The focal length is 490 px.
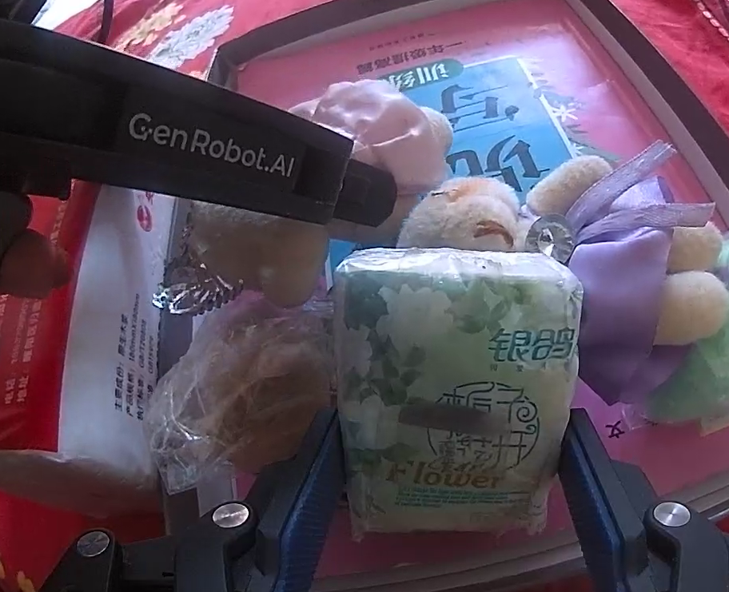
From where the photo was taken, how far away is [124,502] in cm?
15.6

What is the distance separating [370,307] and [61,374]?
99mm

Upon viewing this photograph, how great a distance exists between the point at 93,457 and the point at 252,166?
0.337 feet

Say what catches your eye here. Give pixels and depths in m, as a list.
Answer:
- purple bow [624, 240]: 0.108 m
- green flowered tissue pack [456, 374]: 0.099 m
- pink-dress bear [378, 127]: 0.158 m

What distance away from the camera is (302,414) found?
13.1 centimetres

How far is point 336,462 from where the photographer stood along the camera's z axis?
108 mm

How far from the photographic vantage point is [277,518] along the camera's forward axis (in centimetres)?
8.0

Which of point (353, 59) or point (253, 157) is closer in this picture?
point (253, 157)

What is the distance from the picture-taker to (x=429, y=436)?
0.338ft

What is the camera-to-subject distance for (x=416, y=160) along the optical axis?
0.532ft

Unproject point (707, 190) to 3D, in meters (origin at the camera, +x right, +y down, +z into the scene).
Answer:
(0.139, -0.044, 0.164)

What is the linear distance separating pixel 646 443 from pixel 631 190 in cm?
8.0

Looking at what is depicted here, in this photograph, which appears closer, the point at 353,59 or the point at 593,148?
the point at 593,148

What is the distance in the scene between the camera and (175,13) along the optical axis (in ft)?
1.493

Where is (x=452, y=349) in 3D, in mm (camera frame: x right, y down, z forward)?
(18, 11, 98)

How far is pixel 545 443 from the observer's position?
0.098 metres

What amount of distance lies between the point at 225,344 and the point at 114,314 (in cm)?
5.3

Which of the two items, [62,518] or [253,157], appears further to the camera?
[62,518]
